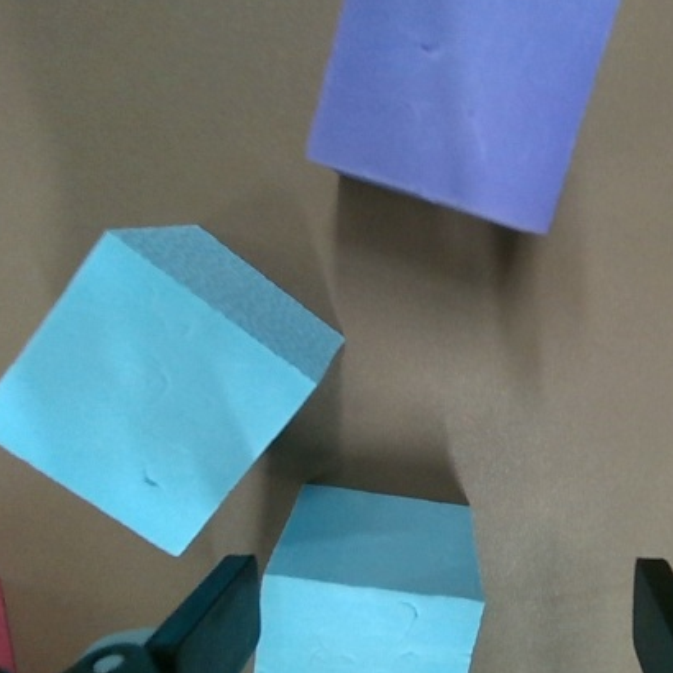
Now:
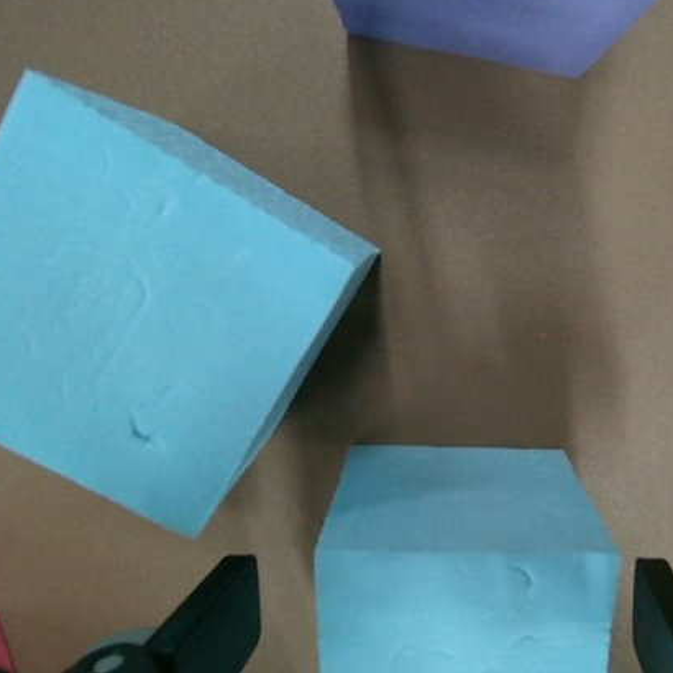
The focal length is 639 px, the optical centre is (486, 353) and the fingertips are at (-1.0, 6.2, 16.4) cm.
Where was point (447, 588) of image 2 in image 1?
[356, 612]
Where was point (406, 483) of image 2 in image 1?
[340, 523]
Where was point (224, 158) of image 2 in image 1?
[232, 261]
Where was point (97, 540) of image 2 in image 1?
[93, 533]
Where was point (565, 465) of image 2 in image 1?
[467, 520]
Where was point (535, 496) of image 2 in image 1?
[436, 546]
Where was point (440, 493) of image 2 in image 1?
[364, 535]
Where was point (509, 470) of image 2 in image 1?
[422, 520]
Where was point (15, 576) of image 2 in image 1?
[19, 555]
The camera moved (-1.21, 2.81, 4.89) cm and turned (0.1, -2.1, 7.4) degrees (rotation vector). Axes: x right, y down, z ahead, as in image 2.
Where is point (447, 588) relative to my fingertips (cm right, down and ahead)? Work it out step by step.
Same point in image 1: (356, 612)
Lens distortion: small
Without the rotation = (356, 612) rotated by (-0.1, 2.1, -7.4) degrees = (414, 625)
Parallax in y = 625 - 588 = 37 px
Pixels from centre = 625 - 353 = 272 px
Depth = (focal length · move down - pixels from centre · move ahead) / parallax = (639 · 2.81 - 272 · 4.89) / 37 = (1795.59 - 1330.08) / 37 = 465.51 / 37 = 12.6 cm
Right of the camera = (x - centre x) · depth / focal length = (447 - 486) · 12.6 / 639 = -0.8 cm
Down from the camera = (y - centre y) · depth / focal length = (588 - 353) · 12.6 / 639 = 4.6 cm
From the fingertips = (right, down, depth) - fingertips = (-0.8, 4.6, 12.6) - (-1.0, 6.2, 16.4) = (0.2, -1.6, -3.8) cm
Between the fingers? no
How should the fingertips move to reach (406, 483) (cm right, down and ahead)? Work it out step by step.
Same point in image 1: (340, 523)
Lens distortion: small
Without the rotation = (340, 523) rotated by (-0.1, 2.1, -7.4) degrees = (387, 539)
Parallax in y = 539 - 483 = 56 px
Pixels from centre = 539 - 353 = 186 px
Depth = (focal length · move down - pixels from centre · move ahead) / parallax = (639 · 2.81 - 186 · 4.89) / 56 = (1795.59 - 909.54) / 56 = 886.05 / 56 = 15.8 cm
Right of the camera = (x - centre x) · depth / focal length = (406 - 486) · 15.8 / 639 = -2.0 cm
Down from the camera = (y - centre y) · depth / focal length = (483 - 353) · 15.8 / 639 = 3.2 cm
From the fingertips = (right, down, depth) - fingertips = (-2.0, 3.2, 15.8) - (-1.0, 6.2, 16.4) = (-1.0, -3.0, -0.6) cm
Between the fingers? no
